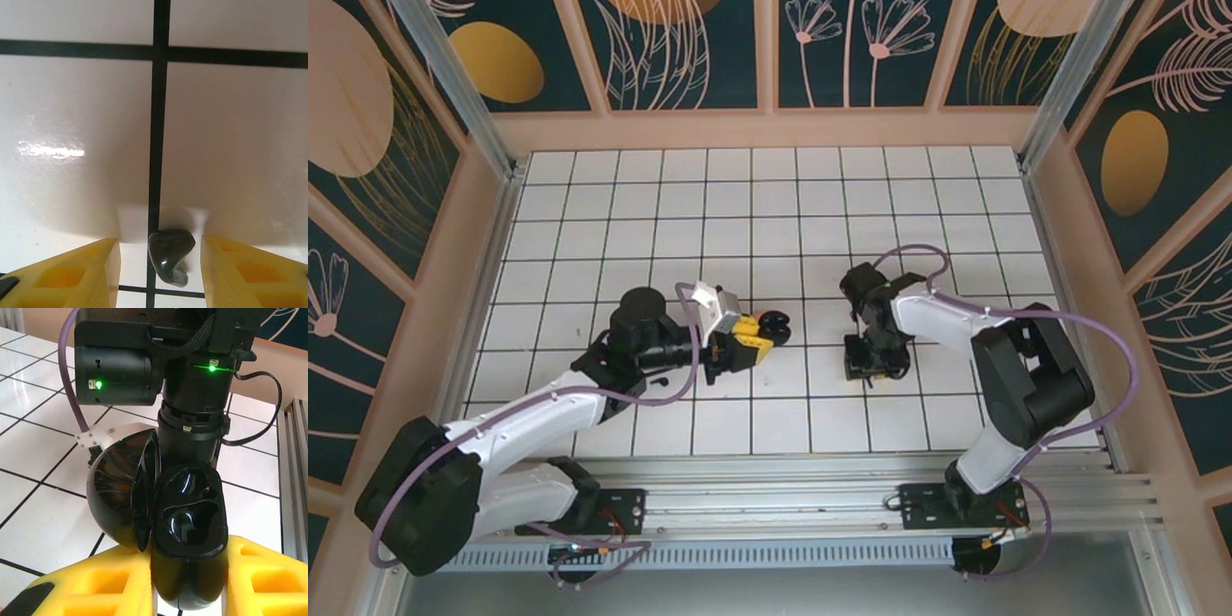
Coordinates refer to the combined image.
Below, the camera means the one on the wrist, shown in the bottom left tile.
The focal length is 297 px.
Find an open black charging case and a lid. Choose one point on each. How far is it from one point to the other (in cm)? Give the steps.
Open black charging case: pixel (189, 525), depth ≈ 8.1 cm
Lid: pixel (120, 491), depth ≈ 7.1 cm
Gap across the image ≈ 2.0 cm
Depth gap = 8.1 - 7.1 = 1.0 cm
Distance = √(gap across the image² + depth gap²) = √(2.0² + 1.0²) = 2.2 cm
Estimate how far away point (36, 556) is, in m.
0.286
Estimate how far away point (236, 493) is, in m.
0.406
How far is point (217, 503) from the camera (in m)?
0.084
